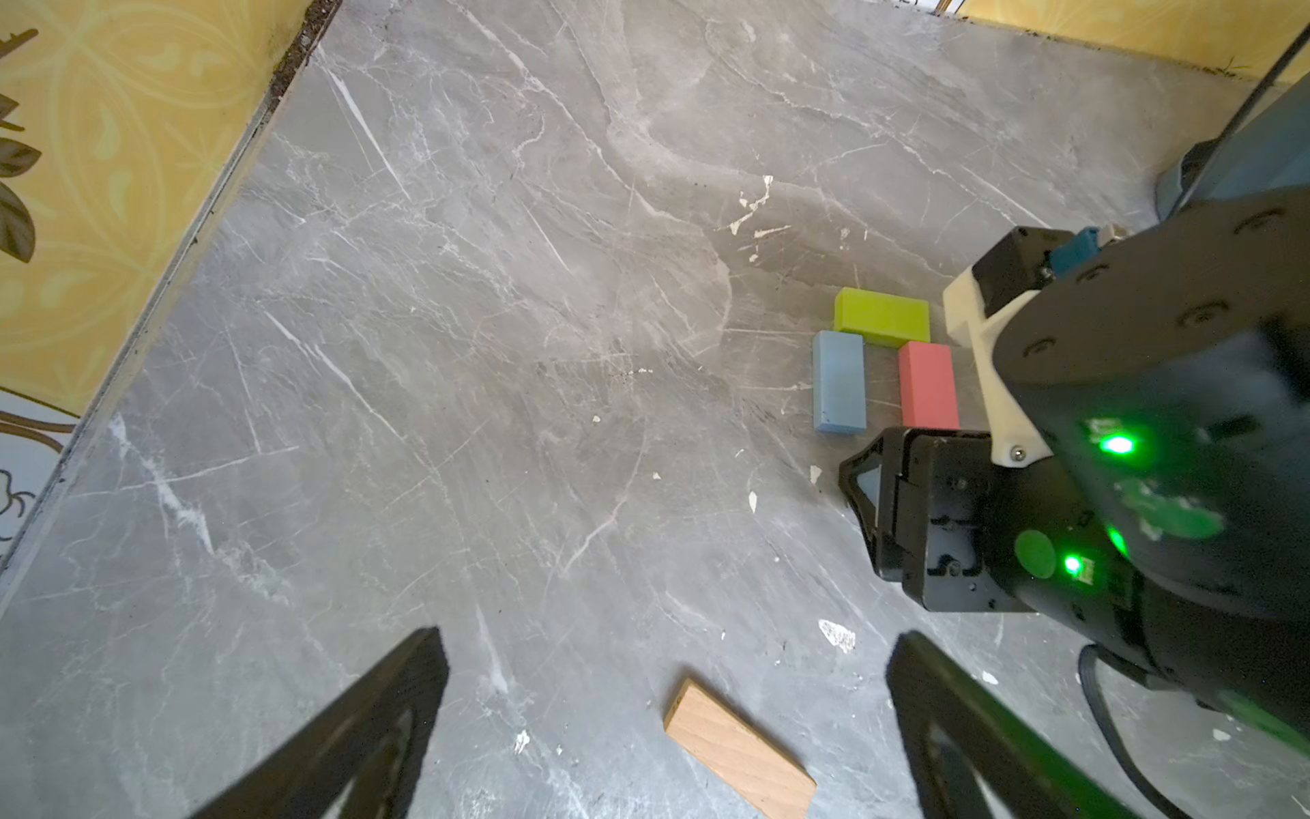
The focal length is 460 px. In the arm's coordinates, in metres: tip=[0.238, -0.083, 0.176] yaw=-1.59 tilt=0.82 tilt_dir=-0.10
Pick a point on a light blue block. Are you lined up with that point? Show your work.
Light blue block: at (839, 348)
Where the gripper would land, going straight down: (630, 606)
Gap right in the image ≈ 0.131 m
Gap up in the image ≈ 0.145 m
Image right, in the arm's axes = (cos(yaw), sin(yaw)) = (cos(-1.59), sin(-1.59)) = (-0.019, -1.000)
Image up, in the arm's axes = (-sin(yaw), cos(yaw)) = (1.000, -0.019)
Move = gap right × image right + gap up × image up = 0.131 × (-0.019, -1.000) + 0.145 × (1.000, -0.019) = (0.143, -0.134) m
New position = tip + move = (0.238, -0.083) + (0.143, -0.134) = (0.381, -0.217) m
Length of the move = √(0.143² + (-0.134)²) = 0.196 m
Lined up (within 0.02 m)? 0.196 ≥ 0.02, so no
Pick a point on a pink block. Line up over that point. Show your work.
Pink block: at (930, 407)
Where the gripper would land, going straight down: (630, 606)
Gap right in the image ≈ 0.185 m
Gap up in the image ≈ 0.108 m
Image right, in the arm's axes = (cos(yaw), sin(yaw)) = (cos(-1.59), sin(-1.59)) = (-0.019, -1.000)
Image up, in the arm's axes = (-sin(yaw), cos(yaw)) = (1.000, -0.019)
Move = gap right × image right + gap up × image up = 0.185 × (-0.019, -1.000) + 0.108 × (1.000, -0.019) = (0.104, -0.187) m
New position = tip + move = (0.238, -0.083) + (0.104, -0.187) = (0.342, -0.270) m
Length of the move = √(0.104² + (-0.187)²) = 0.214 m
Already lined up (within 0.02 m)? 0.214 ≥ 0.02, so no
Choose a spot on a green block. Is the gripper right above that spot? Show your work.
Green block: at (889, 319)
Where the gripper would land, going straight down: (630, 606)
Gap right in the image ≈ 0.169 m
Gap up in the image ≈ 0.166 m
Image right, in the arm's axes = (cos(yaw), sin(yaw)) = (cos(-1.59), sin(-1.59)) = (-0.019, -1.000)
Image up, in the arm's axes = (-sin(yaw), cos(yaw)) = (1.000, -0.019)
Move = gap right × image right + gap up × image up = 0.169 × (-0.019, -1.000) + 0.166 × (1.000, -0.019) = (0.163, -0.172) m
New position = tip + move = (0.238, -0.083) + (0.163, -0.172) = (0.401, -0.255) m
Length of the move = √(0.163² + (-0.172)²) = 0.237 m
Lined up (within 0.02 m)? 0.237 ≥ 0.02, so no
